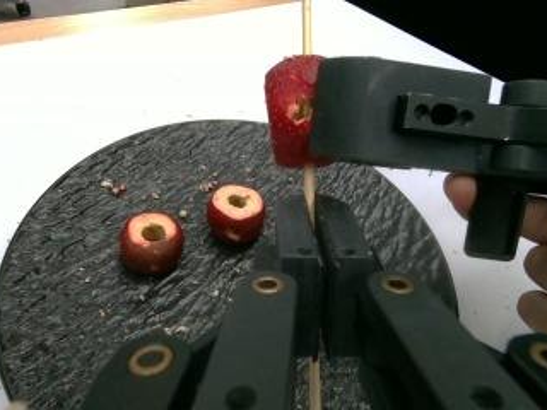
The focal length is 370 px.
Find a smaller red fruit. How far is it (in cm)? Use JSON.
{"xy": [236, 204], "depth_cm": 19.7}
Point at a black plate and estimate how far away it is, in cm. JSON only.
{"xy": [74, 304], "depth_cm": 15.5}
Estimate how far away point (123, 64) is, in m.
0.325
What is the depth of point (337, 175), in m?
0.236
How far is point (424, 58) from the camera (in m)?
0.436
